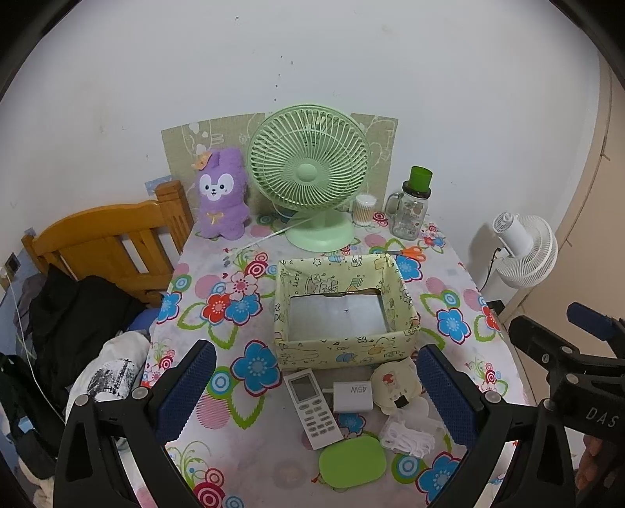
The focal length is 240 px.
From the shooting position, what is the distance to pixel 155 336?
37.6 cm

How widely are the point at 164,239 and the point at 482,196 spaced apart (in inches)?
43.06

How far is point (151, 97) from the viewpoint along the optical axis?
1.316 ft

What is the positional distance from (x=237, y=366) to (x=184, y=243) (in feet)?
1.48

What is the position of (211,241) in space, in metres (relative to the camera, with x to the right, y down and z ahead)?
(-0.262, -0.035, 0.586)

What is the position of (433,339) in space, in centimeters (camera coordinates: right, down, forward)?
(22.5, 15.5, 38.4)

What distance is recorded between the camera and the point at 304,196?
0.42 meters

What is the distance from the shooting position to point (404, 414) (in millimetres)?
266

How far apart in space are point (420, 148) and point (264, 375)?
663 millimetres

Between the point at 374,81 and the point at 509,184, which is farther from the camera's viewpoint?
the point at 509,184

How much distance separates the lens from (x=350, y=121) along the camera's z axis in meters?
0.34

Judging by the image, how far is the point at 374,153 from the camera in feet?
1.94

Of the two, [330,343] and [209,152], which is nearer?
[330,343]

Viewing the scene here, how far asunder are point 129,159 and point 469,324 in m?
0.94

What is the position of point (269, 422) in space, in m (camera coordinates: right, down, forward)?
(-0.063, 0.242, 0.283)

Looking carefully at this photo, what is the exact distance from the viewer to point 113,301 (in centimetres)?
66.6

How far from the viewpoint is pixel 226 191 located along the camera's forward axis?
52.7 centimetres

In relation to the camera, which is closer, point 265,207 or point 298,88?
point 298,88

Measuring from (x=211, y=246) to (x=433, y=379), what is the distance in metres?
0.58

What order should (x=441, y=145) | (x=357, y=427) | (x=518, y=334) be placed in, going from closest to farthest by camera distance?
(x=518, y=334) < (x=357, y=427) < (x=441, y=145)

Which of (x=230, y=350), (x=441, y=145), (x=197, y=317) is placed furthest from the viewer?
(x=441, y=145)

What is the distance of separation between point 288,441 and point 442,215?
787mm

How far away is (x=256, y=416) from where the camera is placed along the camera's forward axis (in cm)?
28.9
